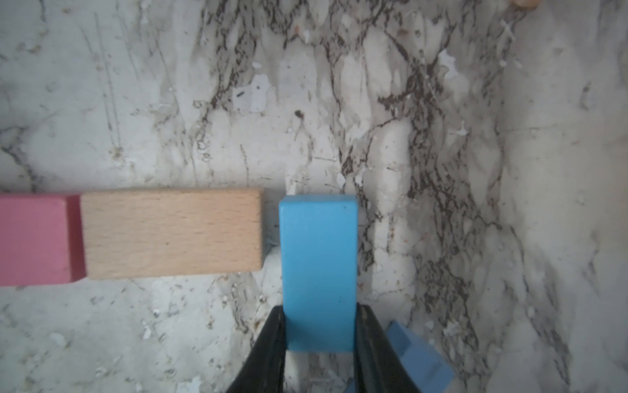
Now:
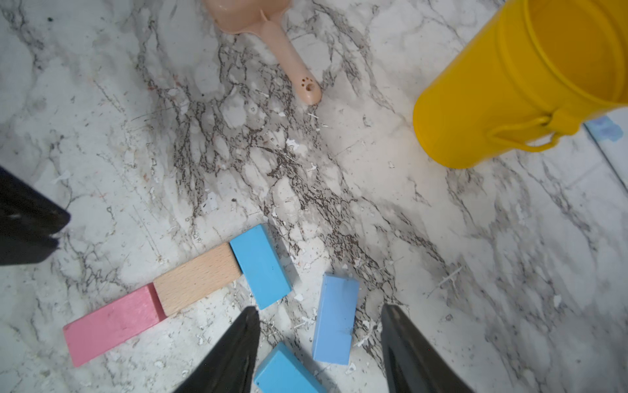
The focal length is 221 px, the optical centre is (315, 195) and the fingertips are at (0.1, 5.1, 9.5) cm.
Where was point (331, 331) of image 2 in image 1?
out of view
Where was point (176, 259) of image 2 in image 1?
[149, 170]
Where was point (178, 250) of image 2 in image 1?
[159, 154]
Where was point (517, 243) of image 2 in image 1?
out of view
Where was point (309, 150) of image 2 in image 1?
[470, 95]
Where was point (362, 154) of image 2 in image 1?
[548, 154]
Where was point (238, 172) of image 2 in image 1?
[329, 63]
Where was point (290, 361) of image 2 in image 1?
out of view
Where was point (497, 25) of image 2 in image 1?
out of view
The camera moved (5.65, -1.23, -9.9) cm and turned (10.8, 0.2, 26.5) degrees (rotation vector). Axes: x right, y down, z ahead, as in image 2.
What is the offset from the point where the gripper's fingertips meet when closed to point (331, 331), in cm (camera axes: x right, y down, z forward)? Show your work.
Same point in image 1: out of view, so can't triangulate
Estimated depth ≈ 17.8 cm
Right of the camera ≈ 1.3 cm
Down from the camera ≈ 10.2 cm
From the fingertips = (right, down, depth) − fingertips = (1.3, 10.2, 17.8) − (0.1, 5.1, 9.5) = (1.2, 5.1, 8.3) cm
Between the fingers? no
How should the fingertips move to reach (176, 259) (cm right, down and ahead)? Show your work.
Same point in image 1: (149, 170)
Lens distortion: small, but non-square pixels can throw off triangulation
Estimated depth ≈ 18.6 cm
Right of the camera ≈ -11.8 cm
Down from the camera ≈ 5.1 cm
From the fingertips = (right, down, depth) − fingertips = (-11.8, 5.1, 18.6) − (0.1, 5.1, 9.5) = (-11.9, 0.0, 9.1) cm
Between the fingers? no
